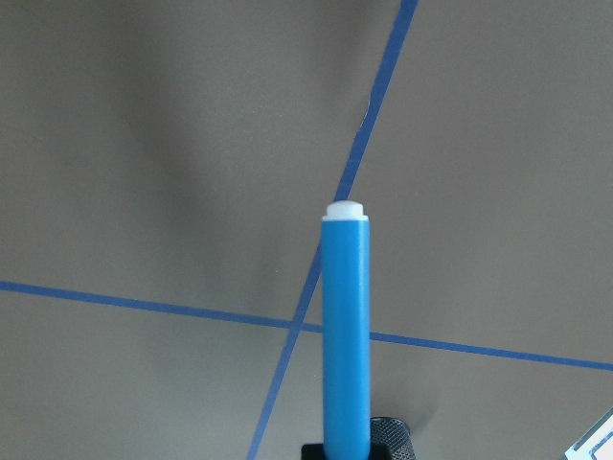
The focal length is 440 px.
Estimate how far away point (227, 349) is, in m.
0.42
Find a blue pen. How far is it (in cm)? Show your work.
Location: (346, 227)
Edge pixels: (323, 330), (369, 330)
Span in the image = 369 − 323 = 46 px
Physical span ≈ 1.4 cm
Distance = focal length × physical span / span in the image = 440 × 1.4 / 46 = 13.4 cm
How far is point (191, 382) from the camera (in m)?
0.44
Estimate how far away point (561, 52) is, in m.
0.29
